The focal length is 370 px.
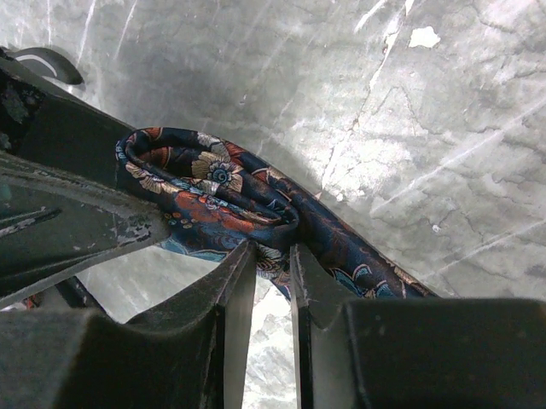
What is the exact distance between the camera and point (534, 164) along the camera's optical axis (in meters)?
0.100

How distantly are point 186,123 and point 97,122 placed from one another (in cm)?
4.0

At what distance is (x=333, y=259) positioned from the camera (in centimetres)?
13.4

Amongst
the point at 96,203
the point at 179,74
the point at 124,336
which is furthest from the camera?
the point at 179,74

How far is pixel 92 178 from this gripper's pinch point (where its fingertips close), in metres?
0.089

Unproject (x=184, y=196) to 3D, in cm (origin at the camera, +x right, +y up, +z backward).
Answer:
(-3.1, 0.3, -13.4)

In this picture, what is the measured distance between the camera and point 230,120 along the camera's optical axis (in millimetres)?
165

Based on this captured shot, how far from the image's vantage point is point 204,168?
0.151 meters

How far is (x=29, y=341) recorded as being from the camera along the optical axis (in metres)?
0.033

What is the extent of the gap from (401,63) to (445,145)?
0.030 meters

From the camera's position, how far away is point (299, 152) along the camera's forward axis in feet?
0.481

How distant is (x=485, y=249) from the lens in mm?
113

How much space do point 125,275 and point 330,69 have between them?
0.200 meters

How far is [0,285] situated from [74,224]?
33 mm

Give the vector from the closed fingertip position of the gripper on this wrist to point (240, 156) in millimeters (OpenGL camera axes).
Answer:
(-14, 38, -2)

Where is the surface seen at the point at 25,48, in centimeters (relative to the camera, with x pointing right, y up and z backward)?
(-17.4, 10.9, -26.4)

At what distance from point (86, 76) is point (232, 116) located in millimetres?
120

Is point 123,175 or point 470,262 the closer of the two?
point 470,262

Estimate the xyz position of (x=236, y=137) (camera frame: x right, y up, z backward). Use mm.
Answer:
(-16, 30, -165)

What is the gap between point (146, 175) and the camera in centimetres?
13.6

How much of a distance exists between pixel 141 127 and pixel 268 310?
120mm

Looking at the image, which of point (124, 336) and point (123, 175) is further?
point (123, 175)

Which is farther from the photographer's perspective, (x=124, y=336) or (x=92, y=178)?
(x=92, y=178)

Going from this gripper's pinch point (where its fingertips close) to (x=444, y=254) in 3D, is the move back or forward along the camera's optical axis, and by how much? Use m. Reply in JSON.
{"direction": "back", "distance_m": 0.028}

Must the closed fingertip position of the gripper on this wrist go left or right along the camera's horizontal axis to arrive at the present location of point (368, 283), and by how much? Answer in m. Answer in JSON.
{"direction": "right", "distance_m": 0.032}

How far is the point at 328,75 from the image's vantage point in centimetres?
13.1

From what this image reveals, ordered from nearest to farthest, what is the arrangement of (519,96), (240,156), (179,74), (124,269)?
(519,96), (240,156), (179,74), (124,269)
